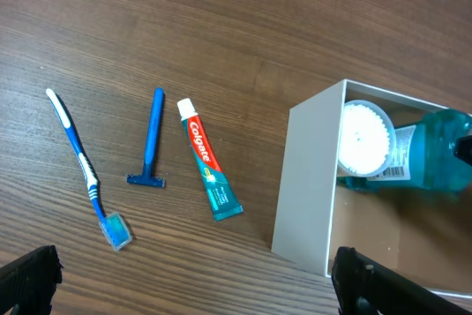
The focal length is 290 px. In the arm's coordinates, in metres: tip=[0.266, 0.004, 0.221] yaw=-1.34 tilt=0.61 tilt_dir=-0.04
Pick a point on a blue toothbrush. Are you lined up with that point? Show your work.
Blue toothbrush: pixel (111, 223)
Where the gripper would land if lowered straight down: (157, 215)
Offset right in the image ≈ -0.049 m
Offset up in the image ≈ -0.008 m
Image right, in the arm's axes = (cos(yaw), sin(yaw)) = (cos(-1.34), sin(-1.34)) = (0.229, -0.973)
Image up, in the arm's axes = (-sin(yaw), cos(yaw)) = (0.973, 0.229)
Move = offset right × image right + offset up × image up = -0.049 × (0.229, -0.973) + (-0.008) × (0.973, 0.229) = (-0.019, 0.046) m
New position = tip + move = (0.266, 0.004) + (-0.019, 0.046) = (0.247, 0.050) m
Length of the move = √((-0.019)² + 0.046²) = 0.050 m
Lined up (within 0.02 m)? 0.050 ≥ 0.02, so no
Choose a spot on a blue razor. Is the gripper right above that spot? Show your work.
Blue razor: pixel (145, 179)
Where the gripper would land if lowered straight down: (157, 215)
Offset right in the image ≈ -0.015 m
Offset up in the image ≈ 0.040 m
Image right, in the arm's axes = (cos(yaw), sin(yaw)) = (cos(-1.34), sin(-1.34)) = (0.229, -0.973)
Image up, in the arm's axes = (-sin(yaw), cos(yaw)) = (0.973, 0.229)
Move = offset right × image right + offset up × image up = -0.015 × (0.229, -0.973) + 0.040 × (0.973, 0.229) = (0.035, 0.024) m
New position = tip + move = (0.266, 0.004) + (0.035, 0.024) = (0.301, 0.028) m
Length of the move = √(0.035² + 0.024²) = 0.042 m
Lined up (within 0.02 m)? 0.042 ≥ 0.02, so no
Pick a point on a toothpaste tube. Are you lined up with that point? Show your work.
Toothpaste tube: pixel (225, 206)
Where the gripper would land if lowered straight down: (157, 215)
Offset right in the image ≈ 0.076 m
Offset up in the image ≈ 0.011 m
Image right, in the arm's axes = (cos(yaw), sin(yaw)) = (cos(-1.34), sin(-1.34)) = (0.229, -0.973)
Image up, in the arm's axes = (-sin(yaw), cos(yaw)) = (0.973, 0.229)
Move = offset right × image right + offset up × image up = 0.076 × (0.229, -0.973) + 0.011 × (0.973, 0.229) = (0.028, -0.071) m
New position = tip + move = (0.266, 0.004) + (0.028, -0.071) = (0.294, -0.067) m
Length of the move = √(0.028² + (-0.071)²) = 0.076 m
Lined up (within 0.02 m)? 0.076 ≥ 0.02, so no
